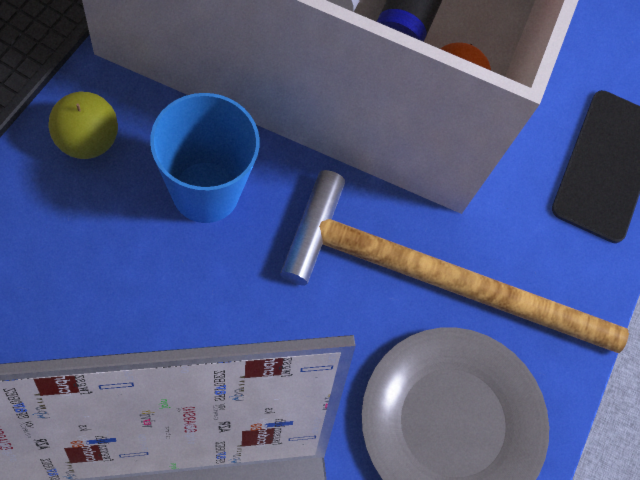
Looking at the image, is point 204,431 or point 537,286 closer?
point 204,431

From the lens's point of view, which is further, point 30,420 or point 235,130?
point 235,130

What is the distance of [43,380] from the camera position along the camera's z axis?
55.6 cm

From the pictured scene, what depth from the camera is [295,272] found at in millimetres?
797

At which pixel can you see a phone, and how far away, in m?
[603,170], 0.893 m

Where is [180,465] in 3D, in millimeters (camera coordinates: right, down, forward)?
(-115, 186, 725)

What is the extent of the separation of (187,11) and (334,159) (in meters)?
0.213

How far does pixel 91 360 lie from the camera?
55.3cm

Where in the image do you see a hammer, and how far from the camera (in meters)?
(430,270), 0.815 meters

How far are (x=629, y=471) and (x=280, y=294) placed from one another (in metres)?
1.058

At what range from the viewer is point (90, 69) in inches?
34.40

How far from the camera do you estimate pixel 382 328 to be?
816 millimetres

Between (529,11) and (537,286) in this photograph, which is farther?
(529,11)

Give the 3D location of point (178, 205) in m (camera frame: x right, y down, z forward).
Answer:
(-0.130, -0.032, 0.806)

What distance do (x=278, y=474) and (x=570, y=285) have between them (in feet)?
1.103

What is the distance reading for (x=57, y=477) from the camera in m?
0.709

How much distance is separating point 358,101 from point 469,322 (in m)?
0.235

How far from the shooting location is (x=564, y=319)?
81.4 cm

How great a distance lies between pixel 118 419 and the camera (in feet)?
2.052
